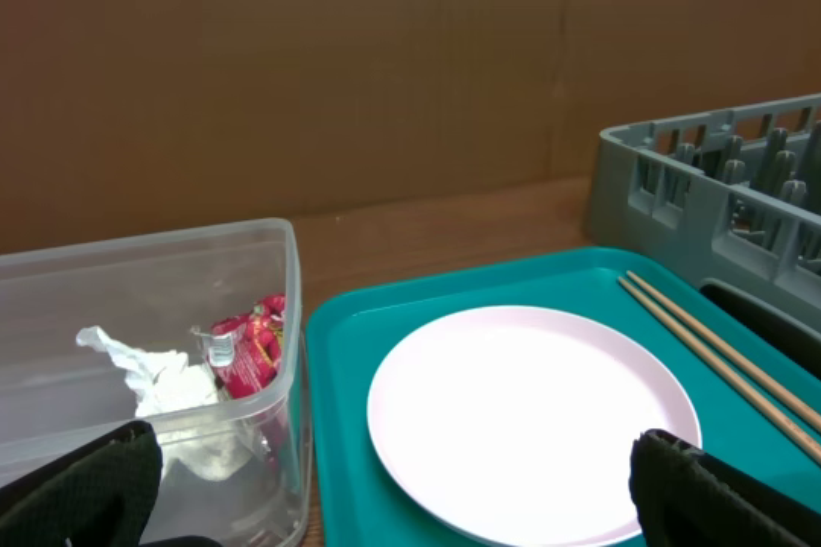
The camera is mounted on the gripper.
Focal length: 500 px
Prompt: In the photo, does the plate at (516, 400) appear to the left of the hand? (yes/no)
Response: No.

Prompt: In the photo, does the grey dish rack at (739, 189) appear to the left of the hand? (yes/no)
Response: No.

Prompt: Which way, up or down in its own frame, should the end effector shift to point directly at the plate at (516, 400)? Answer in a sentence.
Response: To aim directly at the plate at (516, 400), the end effector must shift, in its own frame, down.

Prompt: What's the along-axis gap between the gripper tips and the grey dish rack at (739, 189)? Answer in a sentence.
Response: The grey dish rack at (739, 189) is 26 centimeters ahead.

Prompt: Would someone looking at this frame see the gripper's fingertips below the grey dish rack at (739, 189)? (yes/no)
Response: Yes.

